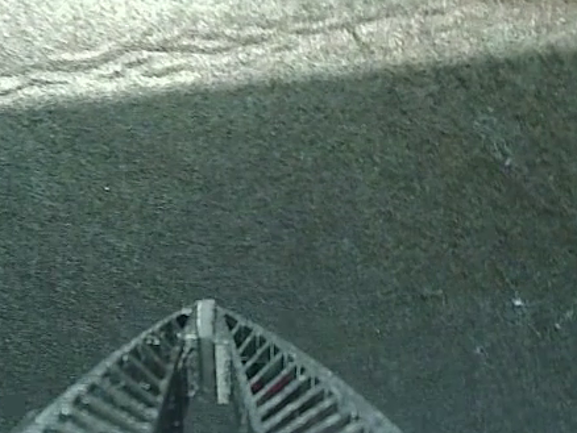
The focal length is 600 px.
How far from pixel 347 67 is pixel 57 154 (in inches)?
5.22

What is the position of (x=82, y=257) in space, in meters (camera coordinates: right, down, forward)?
(-0.091, 0.018, 0.262)

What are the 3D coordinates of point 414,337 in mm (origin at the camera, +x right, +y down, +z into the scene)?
(54, 52, 257)

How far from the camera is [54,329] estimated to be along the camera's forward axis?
26.1cm

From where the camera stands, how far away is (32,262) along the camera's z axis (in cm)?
26.2

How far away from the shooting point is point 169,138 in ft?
0.86

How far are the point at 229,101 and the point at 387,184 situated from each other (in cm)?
7.8

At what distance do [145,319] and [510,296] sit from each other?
156mm

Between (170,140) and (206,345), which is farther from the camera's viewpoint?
(170,140)

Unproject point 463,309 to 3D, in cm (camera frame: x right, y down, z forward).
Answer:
(7.4, 4.0, 25.6)

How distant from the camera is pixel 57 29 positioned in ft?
0.87

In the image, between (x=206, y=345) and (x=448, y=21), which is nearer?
(x=206, y=345)

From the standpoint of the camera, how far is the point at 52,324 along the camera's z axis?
261 mm

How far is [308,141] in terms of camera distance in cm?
26.2

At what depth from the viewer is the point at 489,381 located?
254 mm

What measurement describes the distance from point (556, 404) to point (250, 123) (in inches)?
6.89

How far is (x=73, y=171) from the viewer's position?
0.861 ft

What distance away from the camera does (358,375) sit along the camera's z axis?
0.26 meters

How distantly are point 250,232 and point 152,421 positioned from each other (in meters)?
0.17

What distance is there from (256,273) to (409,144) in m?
0.09
